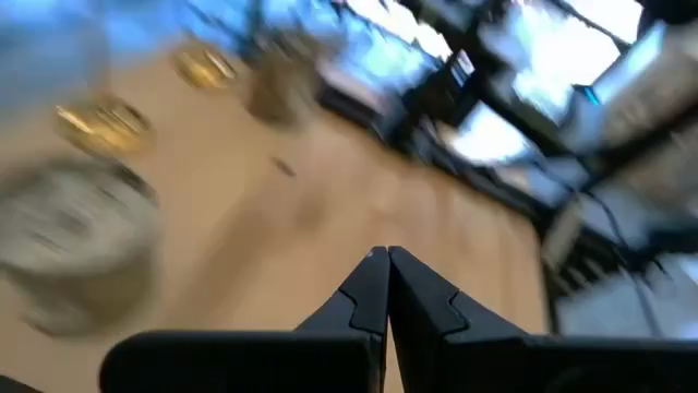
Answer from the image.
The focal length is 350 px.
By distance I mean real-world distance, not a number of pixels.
Input: Please determine how far apart the spot at <131, 97> and the spot at <498, 301> are.
Output: 23.5 inches
Input: Of the spot at <447, 235> and the spot at <223, 118>, which lies nearer to the camera?
Output: the spot at <223, 118>
Input: Tell me the distance between the spot at <223, 118> and the spot at <161, 81>.
Output: 3.1 inches
Input: Find the distance between the spot at <498, 301> and the camera.
Output: 23.3 inches
Input: Estimate how far from the lens the spot at <131, 97> is.
Output: 14.1 inches
Input: camera distance: the spot at <348, 154> less than the spot at <161, 81>? Return a boolean.
Output: false
Input: Compute the depth of the spot at <401, 104> in camera coordinates.
Output: 27.7 inches
